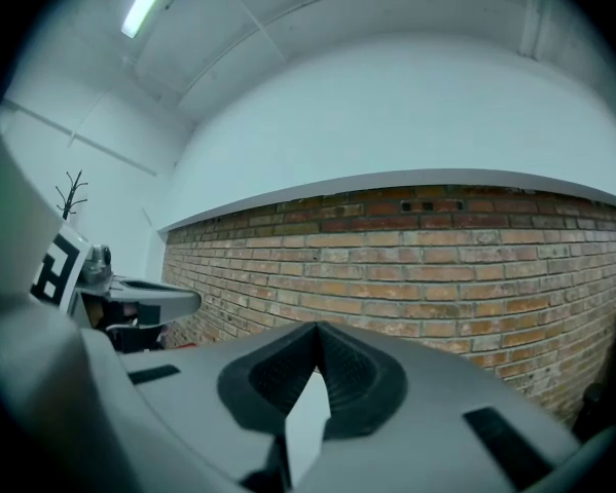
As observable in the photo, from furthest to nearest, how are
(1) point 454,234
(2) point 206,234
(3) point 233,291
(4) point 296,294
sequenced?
1. (2) point 206,234
2. (3) point 233,291
3. (4) point 296,294
4. (1) point 454,234

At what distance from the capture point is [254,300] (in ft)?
2.338

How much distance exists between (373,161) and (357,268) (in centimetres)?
35.8

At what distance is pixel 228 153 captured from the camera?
85.7 cm

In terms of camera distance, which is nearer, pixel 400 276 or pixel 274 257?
pixel 400 276

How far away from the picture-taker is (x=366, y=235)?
53.1cm

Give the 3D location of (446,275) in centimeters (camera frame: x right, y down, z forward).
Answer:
(43.6, 9.5, 38.4)

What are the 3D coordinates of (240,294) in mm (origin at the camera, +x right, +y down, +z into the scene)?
(-357, 252, 766)

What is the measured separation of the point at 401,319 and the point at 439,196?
0.443 m

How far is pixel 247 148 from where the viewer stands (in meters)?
0.761

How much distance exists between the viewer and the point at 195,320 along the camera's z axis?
943 mm

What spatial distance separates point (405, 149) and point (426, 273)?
39.7 cm

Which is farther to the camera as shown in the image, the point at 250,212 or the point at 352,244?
the point at 250,212

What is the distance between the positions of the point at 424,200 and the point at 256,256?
759mm

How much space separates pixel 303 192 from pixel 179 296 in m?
0.528

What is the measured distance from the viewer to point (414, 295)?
1.383 feet

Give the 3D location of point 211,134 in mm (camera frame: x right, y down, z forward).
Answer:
(-974, -1114, 1201)

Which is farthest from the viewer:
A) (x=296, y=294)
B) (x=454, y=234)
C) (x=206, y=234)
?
(x=206, y=234)

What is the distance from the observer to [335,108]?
532 mm

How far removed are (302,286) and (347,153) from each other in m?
0.517

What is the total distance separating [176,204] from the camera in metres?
1.192

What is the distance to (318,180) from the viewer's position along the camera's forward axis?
1.641 feet

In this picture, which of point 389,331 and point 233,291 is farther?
point 233,291
